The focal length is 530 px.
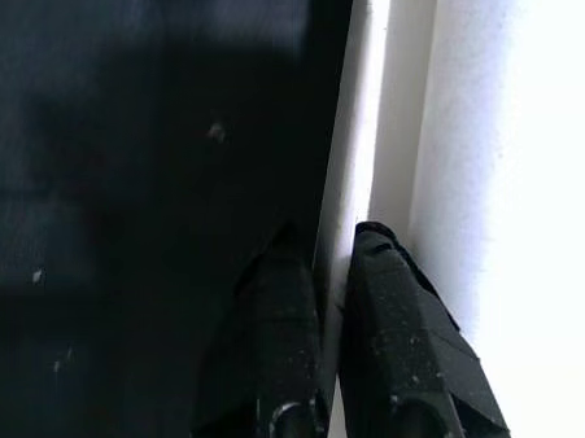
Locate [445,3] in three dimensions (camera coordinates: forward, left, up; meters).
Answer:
(0.082, -0.024, 0.034)

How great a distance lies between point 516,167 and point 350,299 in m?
0.03

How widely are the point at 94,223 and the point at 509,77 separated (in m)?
0.10

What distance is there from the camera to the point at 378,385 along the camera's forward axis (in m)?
0.07

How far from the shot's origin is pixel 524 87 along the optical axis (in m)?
0.08

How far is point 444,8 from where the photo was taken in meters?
0.08

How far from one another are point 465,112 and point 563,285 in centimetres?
3.4

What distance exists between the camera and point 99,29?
116mm

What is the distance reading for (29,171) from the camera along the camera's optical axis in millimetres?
121

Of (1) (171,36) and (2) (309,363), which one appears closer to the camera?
(2) (309,363)

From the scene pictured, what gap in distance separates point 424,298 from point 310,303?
0.01 m

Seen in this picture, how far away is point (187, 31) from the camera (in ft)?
0.39

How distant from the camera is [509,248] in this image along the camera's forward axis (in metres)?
0.09

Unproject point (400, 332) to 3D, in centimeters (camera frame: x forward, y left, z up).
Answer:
(6.8, -1.4, -1.4)

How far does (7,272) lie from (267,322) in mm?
87

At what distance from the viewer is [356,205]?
0.08 m

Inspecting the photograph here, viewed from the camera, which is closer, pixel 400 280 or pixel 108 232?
pixel 400 280

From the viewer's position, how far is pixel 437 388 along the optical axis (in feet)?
0.20

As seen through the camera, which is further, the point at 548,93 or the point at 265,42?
the point at 265,42

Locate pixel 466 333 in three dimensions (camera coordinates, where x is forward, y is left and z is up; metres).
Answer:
(0.086, -0.027, -0.018)
